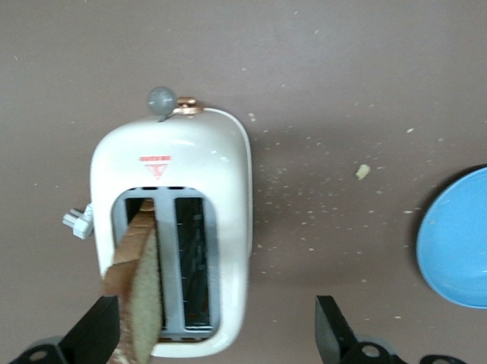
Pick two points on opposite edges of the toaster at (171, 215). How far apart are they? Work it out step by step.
Real size ≈ 23.7 cm
Endpoints: (171, 91), (171, 356)
Apparent size = 356 - 91 = 265 px
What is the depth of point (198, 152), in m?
0.260
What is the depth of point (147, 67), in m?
0.399
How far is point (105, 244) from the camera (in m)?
0.281
